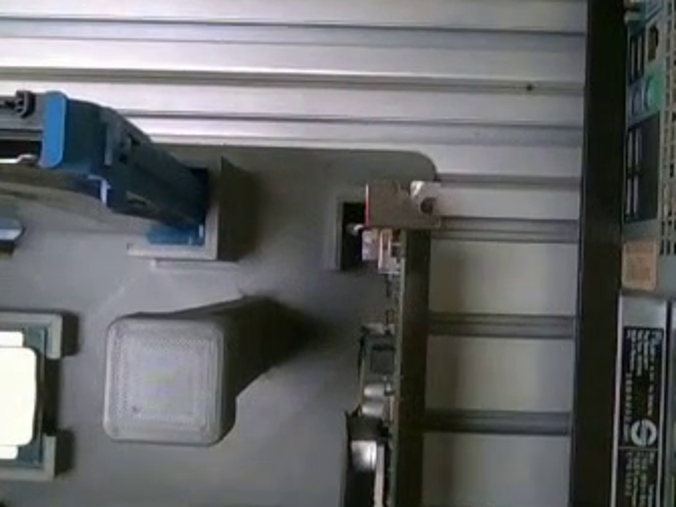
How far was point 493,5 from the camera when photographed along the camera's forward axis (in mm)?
325

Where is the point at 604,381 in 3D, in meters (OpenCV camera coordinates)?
(0.102, 0.049, 0.301)

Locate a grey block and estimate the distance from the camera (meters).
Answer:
[167,379], 0.182 meters

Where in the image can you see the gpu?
(405, 409)

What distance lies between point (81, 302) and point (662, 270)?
223 millimetres

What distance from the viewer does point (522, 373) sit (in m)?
0.32

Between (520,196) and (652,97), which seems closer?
(652,97)

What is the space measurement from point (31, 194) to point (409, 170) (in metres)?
0.16

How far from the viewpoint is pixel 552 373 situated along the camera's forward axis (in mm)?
317

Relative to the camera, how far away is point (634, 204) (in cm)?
28.8

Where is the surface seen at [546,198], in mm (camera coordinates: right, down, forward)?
(85, -23, 321)

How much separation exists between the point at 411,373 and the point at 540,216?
3.98 inches

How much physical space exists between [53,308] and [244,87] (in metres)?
0.12

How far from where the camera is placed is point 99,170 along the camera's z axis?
0.18 m

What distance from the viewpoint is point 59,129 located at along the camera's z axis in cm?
16.4

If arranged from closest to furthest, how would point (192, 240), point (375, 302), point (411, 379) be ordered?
point (411, 379) < point (192, 240) < point (375, 302)

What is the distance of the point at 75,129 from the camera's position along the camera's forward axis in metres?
0.17

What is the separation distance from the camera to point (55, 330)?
1.037ft

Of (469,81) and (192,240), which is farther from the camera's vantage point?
(469,81)
